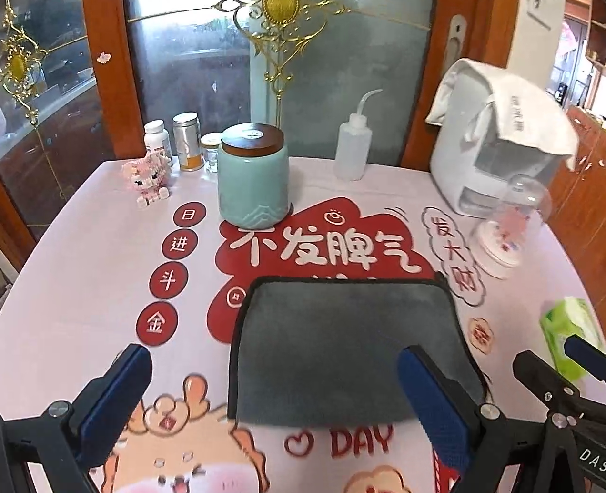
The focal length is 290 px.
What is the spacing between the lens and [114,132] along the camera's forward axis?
53.4 cm

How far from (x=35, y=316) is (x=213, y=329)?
0.945ft

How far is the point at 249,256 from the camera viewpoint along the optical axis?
40.9cm

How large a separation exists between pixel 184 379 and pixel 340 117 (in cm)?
57.5

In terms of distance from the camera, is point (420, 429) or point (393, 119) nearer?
point (420, 429)

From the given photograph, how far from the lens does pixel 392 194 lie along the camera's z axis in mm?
554

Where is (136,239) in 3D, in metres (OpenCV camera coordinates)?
(-0.263, -0.014, 0.412)

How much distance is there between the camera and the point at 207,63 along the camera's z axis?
1.582 ft

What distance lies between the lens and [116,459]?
0.198m

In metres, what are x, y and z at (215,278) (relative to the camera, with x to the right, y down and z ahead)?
(-0.116, 0.043, 0.378)

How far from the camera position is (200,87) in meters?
0.517

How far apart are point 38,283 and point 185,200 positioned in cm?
30.1

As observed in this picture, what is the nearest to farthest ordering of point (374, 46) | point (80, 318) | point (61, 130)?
1. point (80, 318)
2. point (374, 46)
3. point (61, 130)

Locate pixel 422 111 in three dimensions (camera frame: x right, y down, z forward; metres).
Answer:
(0.267, -0.294, 0.556)

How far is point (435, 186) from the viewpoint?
1.974 feet

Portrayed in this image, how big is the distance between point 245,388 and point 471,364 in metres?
0.270

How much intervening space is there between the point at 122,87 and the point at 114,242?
0.348 m

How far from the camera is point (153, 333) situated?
310 millimetres

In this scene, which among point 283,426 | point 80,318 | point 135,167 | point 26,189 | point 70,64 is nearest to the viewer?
point 283,426

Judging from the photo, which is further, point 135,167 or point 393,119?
point 393,119

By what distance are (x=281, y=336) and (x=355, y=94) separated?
0.506m

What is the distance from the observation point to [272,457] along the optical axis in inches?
9.18

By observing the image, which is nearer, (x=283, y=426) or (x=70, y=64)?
(x=283, y=426)
